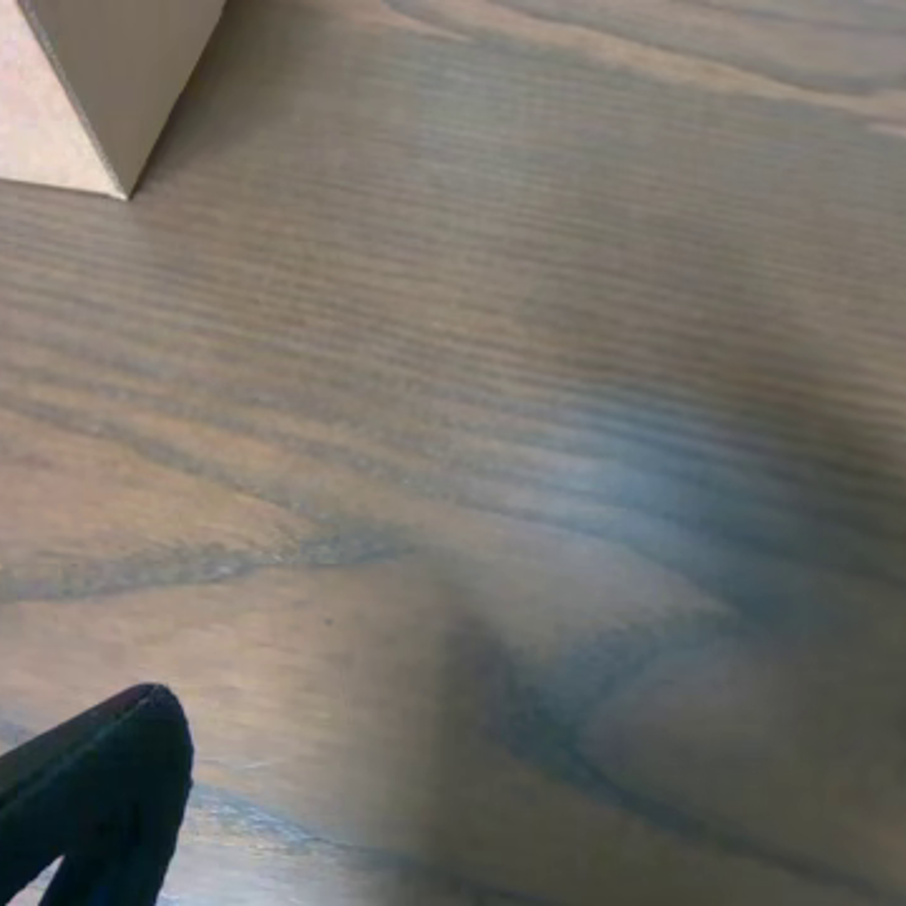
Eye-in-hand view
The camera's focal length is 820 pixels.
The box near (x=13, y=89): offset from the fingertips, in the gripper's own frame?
14.3 cm to the left, 6.9 cm up, 15.1 cm forward
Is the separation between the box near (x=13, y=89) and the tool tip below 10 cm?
no
